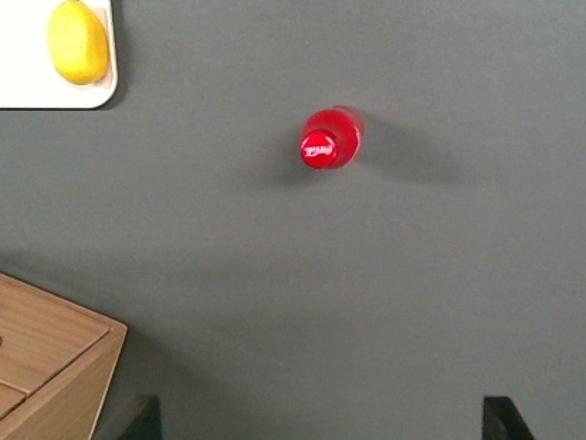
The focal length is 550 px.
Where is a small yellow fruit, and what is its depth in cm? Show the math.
Location: (77, 34)
Edge pixels: (48, 51), (105, 32)
Apparent size = sqrt((105 - 48)^2 + (51 - 32)^2) = 60 px
Actual size ≈ 5.7 cm
Depth = focal length * actual size / apparent size = 550 * 5.7 / 60 = 52.2 cm
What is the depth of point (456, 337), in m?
0.637
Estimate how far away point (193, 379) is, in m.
0.670
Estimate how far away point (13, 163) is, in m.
0.616
